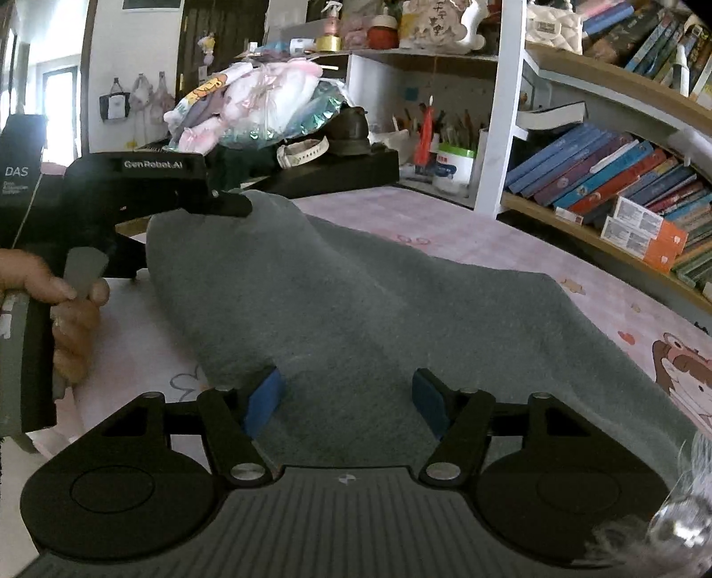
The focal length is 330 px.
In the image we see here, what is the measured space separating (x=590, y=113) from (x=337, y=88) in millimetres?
536

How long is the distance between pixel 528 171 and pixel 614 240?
20.5cm

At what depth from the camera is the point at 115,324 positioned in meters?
0.19

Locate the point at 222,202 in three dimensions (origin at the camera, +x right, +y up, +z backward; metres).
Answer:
(-0.079, 0.061, -0.203)

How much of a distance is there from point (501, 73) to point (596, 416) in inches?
20.27

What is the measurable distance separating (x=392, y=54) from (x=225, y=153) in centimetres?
45.9

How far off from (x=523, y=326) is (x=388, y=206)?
33.2cm

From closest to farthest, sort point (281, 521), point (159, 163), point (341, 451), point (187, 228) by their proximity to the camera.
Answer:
1. point (281, 521)
2. point (341, 451)
3. point (159, 163)
4. point (187, 228)

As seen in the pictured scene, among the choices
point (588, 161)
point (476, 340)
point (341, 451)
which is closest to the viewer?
point (341, 451)

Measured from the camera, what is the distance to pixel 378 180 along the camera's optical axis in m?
0.61

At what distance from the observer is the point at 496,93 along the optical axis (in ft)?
1.39

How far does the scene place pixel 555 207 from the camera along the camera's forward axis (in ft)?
1.61

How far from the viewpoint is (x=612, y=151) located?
0.38 meters

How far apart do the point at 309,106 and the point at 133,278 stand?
426 mm

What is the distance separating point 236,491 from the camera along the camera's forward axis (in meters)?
0.05

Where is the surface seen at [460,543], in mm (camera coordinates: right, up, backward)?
(17, -37, -37)

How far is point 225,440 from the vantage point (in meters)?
0.07

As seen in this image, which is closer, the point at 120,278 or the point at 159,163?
the point at 159,163

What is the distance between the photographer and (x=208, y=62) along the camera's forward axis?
1.46 m

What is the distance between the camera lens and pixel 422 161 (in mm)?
591

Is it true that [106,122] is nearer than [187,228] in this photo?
No

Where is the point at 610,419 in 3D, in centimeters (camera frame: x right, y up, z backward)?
(15.2, -7.1, -13.3)

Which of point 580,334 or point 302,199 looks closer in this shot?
point 580,334
